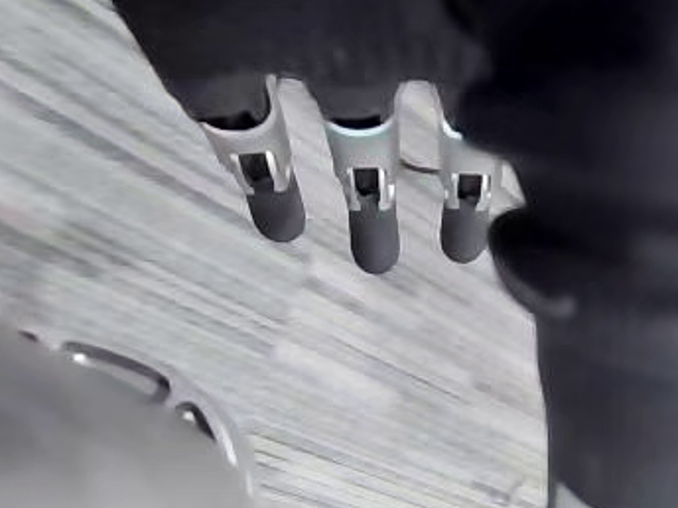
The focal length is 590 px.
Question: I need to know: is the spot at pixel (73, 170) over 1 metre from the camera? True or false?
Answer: False.

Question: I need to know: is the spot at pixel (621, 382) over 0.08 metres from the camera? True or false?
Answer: False.

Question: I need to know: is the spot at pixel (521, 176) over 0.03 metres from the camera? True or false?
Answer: True.

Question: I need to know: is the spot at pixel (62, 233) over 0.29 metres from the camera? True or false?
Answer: True.

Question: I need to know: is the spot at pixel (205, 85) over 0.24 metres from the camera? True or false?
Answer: False.

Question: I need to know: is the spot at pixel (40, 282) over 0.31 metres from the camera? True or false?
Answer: True.

